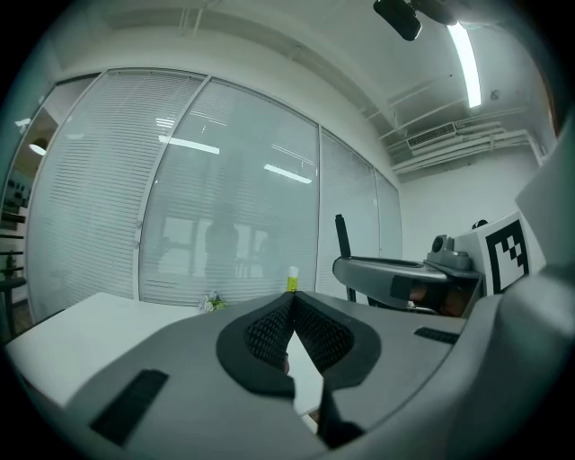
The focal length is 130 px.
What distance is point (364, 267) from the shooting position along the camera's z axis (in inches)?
4.33

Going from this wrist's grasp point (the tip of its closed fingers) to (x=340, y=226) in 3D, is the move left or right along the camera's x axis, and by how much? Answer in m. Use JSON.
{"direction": "right", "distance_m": 0.051}

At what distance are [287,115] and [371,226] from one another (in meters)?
1.470

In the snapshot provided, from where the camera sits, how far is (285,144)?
3.094 feet

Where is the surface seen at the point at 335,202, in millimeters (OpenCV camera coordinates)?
(411, -227, 1154)

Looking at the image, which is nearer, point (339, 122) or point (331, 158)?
point (331, 158)

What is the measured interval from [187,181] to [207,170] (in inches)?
5.13

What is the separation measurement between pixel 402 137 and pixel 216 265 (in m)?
3.584

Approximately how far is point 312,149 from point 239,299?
4.119 feet

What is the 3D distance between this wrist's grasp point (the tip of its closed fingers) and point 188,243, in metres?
0.698

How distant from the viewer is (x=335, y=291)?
1.052 meters

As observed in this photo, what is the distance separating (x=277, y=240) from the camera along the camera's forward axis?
32.93 inches

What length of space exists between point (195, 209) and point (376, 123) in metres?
3.263

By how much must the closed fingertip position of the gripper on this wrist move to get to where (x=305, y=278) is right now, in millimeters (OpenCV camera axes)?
(110, 297, 807)

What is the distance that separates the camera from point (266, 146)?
858mm

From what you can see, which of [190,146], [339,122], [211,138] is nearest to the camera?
[190,146]

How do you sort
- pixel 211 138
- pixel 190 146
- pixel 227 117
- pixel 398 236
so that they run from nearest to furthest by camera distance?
pixel 190 146
pixel 211 138
pixel 227 117
pixel 398 236

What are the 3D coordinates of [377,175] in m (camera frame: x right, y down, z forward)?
(1.347, -0.801, 1.775)

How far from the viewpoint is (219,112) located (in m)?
0.696

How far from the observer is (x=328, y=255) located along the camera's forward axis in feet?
3.416

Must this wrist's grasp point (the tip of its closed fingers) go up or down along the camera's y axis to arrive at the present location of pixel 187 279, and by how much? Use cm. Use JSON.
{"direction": "down", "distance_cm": 20.4}

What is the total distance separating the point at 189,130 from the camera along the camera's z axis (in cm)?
59.7

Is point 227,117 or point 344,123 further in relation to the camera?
point 344,123

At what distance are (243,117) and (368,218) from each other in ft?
5.170

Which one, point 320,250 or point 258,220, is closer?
point 258,220

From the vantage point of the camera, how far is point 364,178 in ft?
4.966

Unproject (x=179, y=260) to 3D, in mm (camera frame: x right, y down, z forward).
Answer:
(-540, 162, 552)
